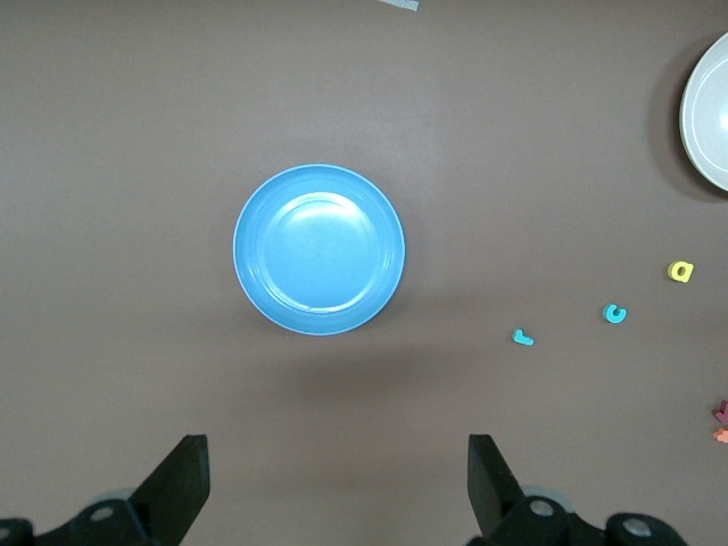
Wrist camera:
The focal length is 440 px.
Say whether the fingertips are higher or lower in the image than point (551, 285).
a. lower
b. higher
a
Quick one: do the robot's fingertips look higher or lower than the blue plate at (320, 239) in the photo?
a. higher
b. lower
b
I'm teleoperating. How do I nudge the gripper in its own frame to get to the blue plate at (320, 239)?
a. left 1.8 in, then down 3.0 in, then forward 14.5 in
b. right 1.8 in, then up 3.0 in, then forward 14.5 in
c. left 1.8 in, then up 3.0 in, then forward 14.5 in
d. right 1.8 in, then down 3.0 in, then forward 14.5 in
c
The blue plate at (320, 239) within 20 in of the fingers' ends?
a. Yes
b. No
a
